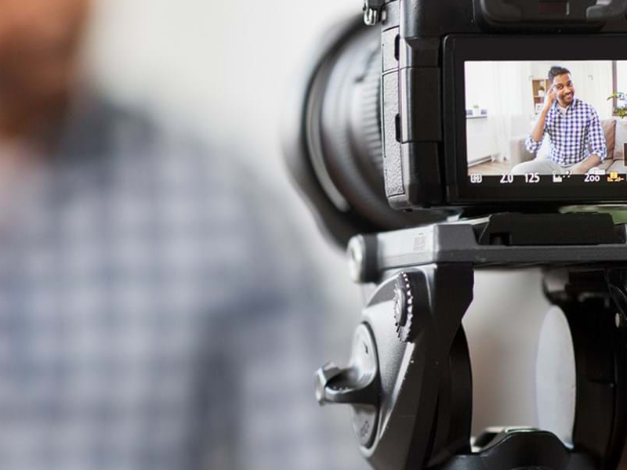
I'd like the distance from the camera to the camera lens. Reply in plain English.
55.7 centimeters.
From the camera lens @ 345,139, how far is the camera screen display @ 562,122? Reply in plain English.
Around 13.9 centimeters, point to point.
